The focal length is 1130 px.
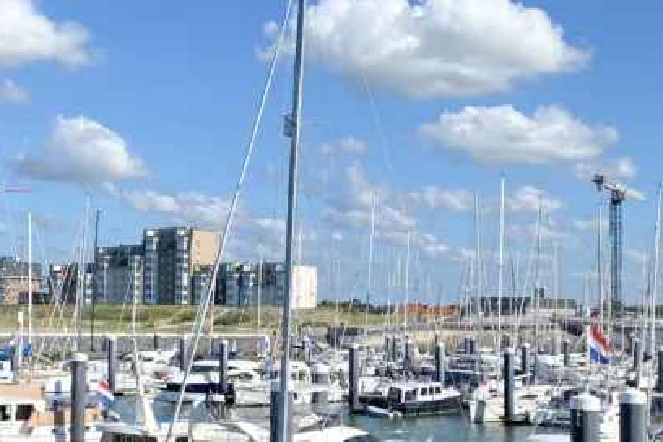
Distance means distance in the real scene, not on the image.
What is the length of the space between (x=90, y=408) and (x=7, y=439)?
15.8 ft

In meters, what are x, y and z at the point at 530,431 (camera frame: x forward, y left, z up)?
(71.15, -12.44, -13.25)

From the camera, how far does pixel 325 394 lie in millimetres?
50576

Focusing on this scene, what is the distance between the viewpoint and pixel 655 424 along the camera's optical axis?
5679 cm

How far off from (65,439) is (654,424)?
28.7 m

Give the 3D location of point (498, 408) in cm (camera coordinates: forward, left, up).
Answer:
(7497, -1097, -1247)

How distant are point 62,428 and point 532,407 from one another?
125 ft

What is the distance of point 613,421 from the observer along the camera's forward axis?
155ft

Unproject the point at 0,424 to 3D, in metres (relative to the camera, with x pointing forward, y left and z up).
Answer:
(46.19, 13.82, -8.54)

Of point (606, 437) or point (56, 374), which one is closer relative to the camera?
point (606, 437)

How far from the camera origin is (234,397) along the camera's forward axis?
251ft

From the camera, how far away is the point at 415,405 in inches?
3065

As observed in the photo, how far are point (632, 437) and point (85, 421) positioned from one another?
22.6 metres

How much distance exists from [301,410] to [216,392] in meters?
37.2

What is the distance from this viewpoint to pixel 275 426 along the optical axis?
93.4 ft

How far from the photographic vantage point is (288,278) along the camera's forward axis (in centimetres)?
2685

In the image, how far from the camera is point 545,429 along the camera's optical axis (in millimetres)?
59367

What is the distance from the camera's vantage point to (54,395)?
5434 centimetres

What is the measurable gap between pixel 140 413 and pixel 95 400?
5.77 metres
